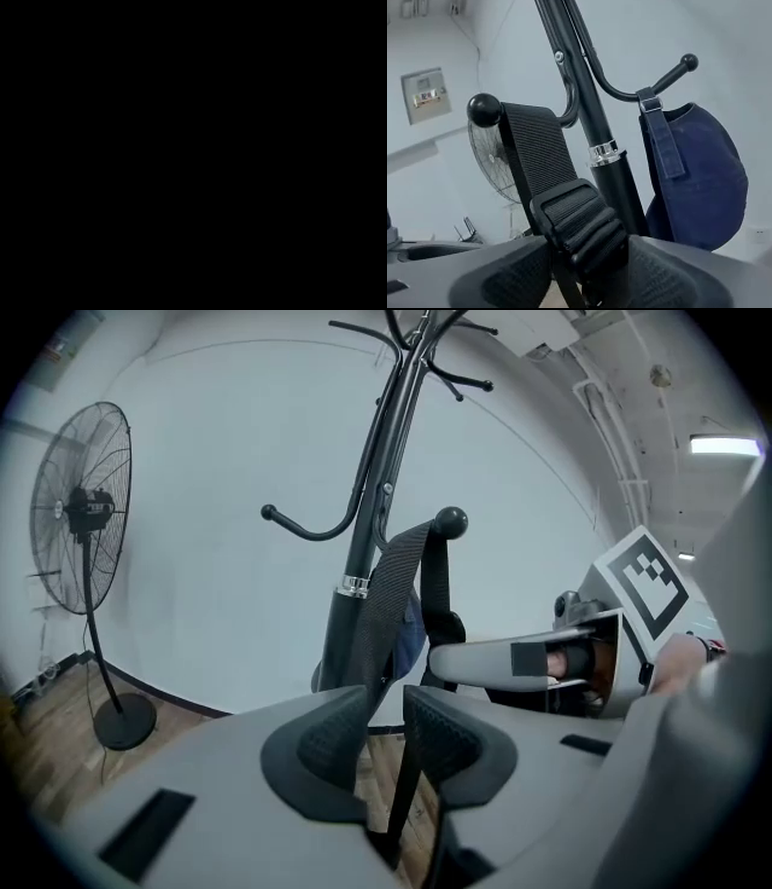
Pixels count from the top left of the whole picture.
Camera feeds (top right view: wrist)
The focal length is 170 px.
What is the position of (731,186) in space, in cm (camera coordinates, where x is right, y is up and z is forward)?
(16.8, -3.8, 15.6)

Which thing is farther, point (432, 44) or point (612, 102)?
point (432, 44)

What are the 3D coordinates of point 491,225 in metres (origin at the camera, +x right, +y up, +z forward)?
(-1.058, -0.865, 1.932)

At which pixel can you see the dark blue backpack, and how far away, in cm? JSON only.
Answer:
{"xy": [691, 176], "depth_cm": 15.8}

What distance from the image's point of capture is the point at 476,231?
181.8 centimetres

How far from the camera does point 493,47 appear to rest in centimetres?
155.4

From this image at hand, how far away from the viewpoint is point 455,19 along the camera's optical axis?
1708 millimetres

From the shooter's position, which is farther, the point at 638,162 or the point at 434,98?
the point at 434,98

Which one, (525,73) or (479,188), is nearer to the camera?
(525,73)

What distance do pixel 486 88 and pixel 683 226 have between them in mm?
2363

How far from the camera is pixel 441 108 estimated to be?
1671 mm

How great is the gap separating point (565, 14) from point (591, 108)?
12.3 centimetres

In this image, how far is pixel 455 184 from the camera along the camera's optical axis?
1.756 metres

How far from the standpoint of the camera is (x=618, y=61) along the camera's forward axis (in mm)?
741

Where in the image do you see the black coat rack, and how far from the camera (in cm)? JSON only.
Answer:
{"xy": [558, 47], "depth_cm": 18.1}

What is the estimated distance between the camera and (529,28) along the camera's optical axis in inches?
43.27

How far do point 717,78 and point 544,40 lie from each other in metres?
1.035

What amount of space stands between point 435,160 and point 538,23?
1.747 metres

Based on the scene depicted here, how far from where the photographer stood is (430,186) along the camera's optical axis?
1595 millimetres
